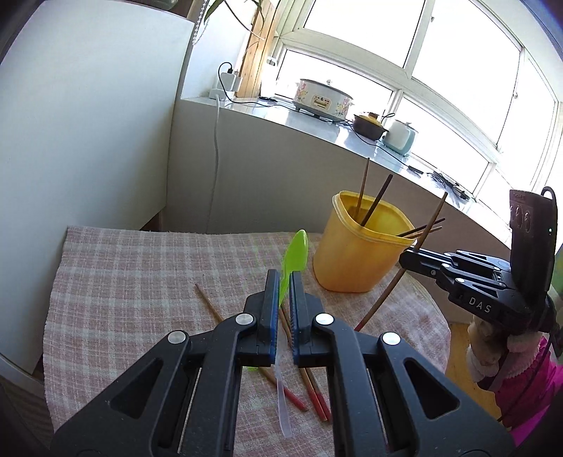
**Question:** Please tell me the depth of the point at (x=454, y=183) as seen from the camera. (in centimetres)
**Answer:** ~75.5 centimetres.

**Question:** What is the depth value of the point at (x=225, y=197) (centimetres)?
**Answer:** ~53.4 centimetres.

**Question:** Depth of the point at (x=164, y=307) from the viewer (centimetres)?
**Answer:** ~23.4 centimetres.

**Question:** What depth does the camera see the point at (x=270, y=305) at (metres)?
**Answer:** ~0.087 metres.

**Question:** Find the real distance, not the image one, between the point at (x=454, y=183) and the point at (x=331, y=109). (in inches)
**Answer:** ~25.9 inches.

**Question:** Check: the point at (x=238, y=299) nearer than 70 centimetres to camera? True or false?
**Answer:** True.

